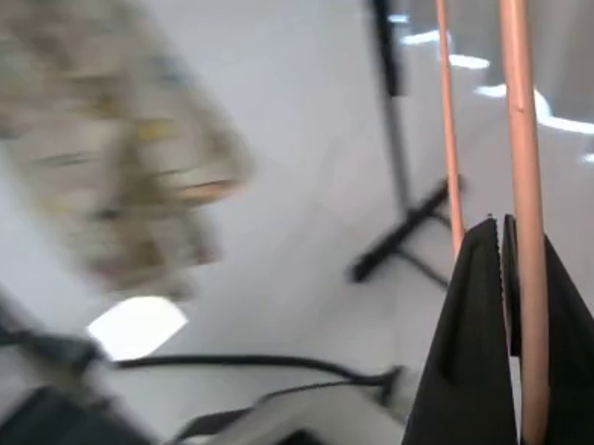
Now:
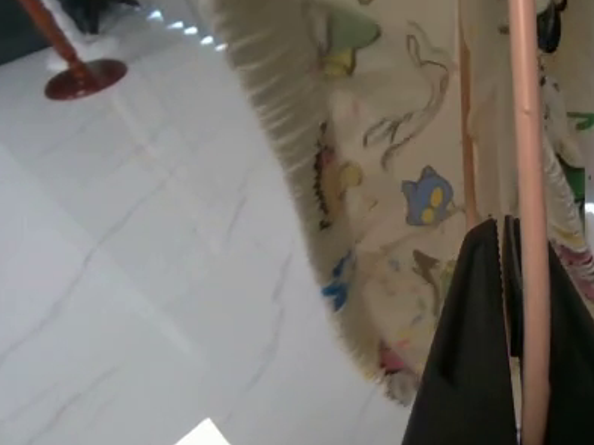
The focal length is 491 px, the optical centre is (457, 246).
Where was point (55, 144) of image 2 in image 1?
out of view
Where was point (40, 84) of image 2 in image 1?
out of view
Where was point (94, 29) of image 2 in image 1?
out of view
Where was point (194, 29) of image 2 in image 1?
out of view
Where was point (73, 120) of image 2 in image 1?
out of view
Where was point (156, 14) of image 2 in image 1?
out of view
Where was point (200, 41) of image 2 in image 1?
out of view
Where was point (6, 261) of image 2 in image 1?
out of view
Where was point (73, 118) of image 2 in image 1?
out of view
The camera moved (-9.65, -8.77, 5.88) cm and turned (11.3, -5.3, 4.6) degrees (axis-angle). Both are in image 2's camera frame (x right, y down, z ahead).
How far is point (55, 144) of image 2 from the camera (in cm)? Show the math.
In image 1: out of view, so can't triangulate
Estimated depth ≈ 210.8 cm
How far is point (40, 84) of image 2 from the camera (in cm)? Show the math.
In image 1: out of view, so can't triangulate
Estimated depth ≈ 250.6 cm
